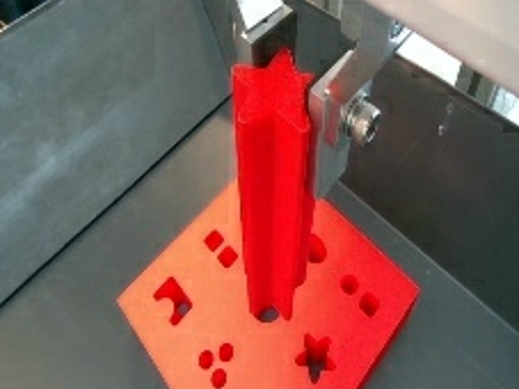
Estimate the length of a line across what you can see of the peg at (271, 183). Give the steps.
Physical span ≈ 2.8 cm
Edges: (238, 185), (311, 181)
Apparent span = √((311 - 238)² + (185 - 181)²) = 73 px
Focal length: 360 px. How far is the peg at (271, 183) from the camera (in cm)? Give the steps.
Depth = focal length × physical span / apparent span = 360 × 2.8 / 73 = 13.8 cm
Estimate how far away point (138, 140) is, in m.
0.522
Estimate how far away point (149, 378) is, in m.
0.396
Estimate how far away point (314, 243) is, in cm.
41.5
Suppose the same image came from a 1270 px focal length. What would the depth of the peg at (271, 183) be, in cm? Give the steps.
Depth = focal length × physical span / apparent span = 1270 × 2.8 / 73 = 48.7 cm
